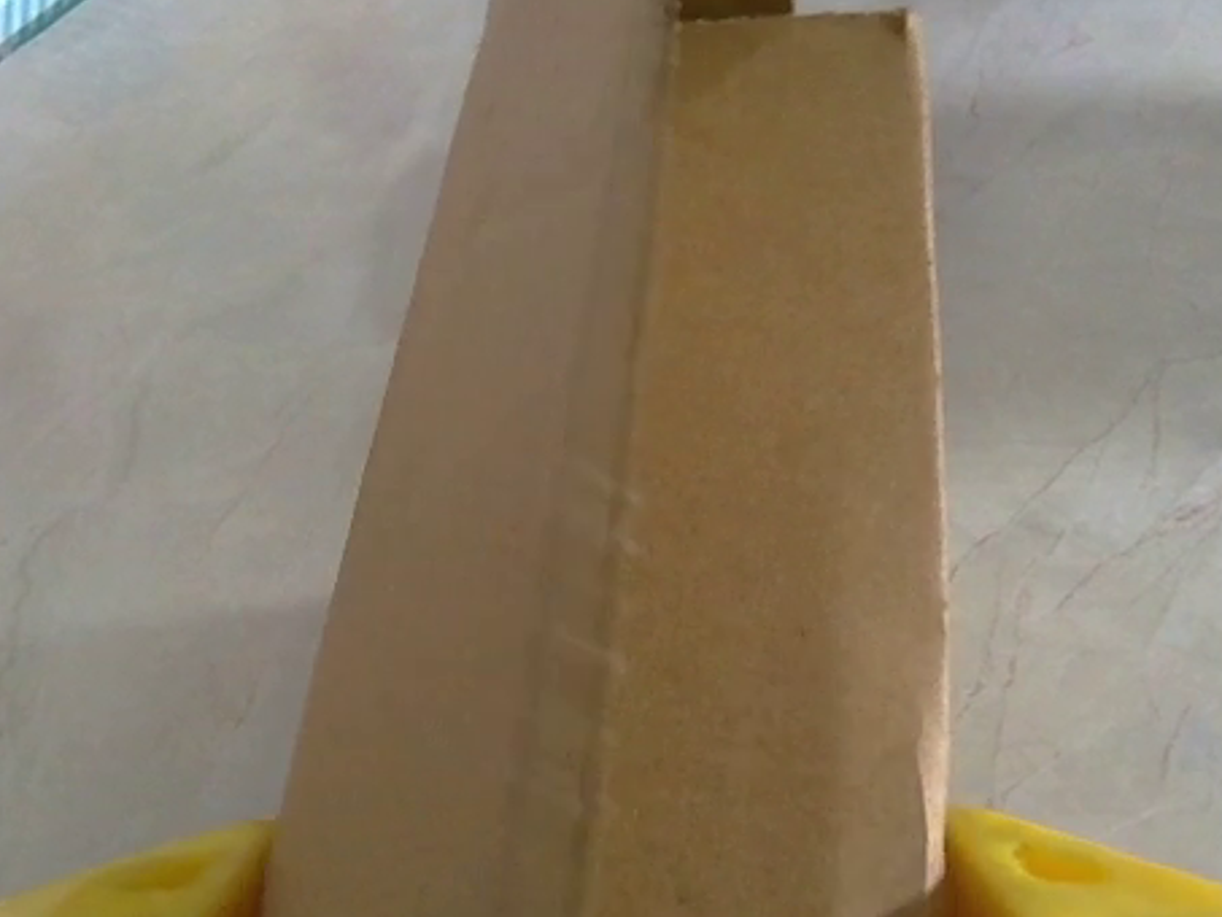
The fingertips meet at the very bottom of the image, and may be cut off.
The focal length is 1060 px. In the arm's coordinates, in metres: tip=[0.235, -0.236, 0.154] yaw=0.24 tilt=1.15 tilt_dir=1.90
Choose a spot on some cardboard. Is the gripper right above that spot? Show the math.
Cardboard: at (683, 702)
Spot straight below the gripper: (603, 878)
Gap right in the picture ≈ 0.009 m
Gap up in the picture ≈ 0.008 m
Picture right, in the arm's axes = (cos(yaw), sin(yaw)) = (cos(0.24), sin(0.24)) = (0.971, 0.238)
Picture up, in the arm's axes = (-sin(yaw), cos(yaw)) = (-0.238, 0.971)
Move = gap right × picture right + gap up × picture up = 0.009 × (0.971, 0.238) + 0.008 × (-0.238, 0.971) = (0.007, 0.010) m
Goal = tip + move = (0.235, -0.236) + (0.007, 0.010) = (0.242, -0.226) m
Length of the move = √(0.007² + 0.010²) = 0.012 m
Lined up (within 0.02 m)? 0.012 < 0.02, so yes
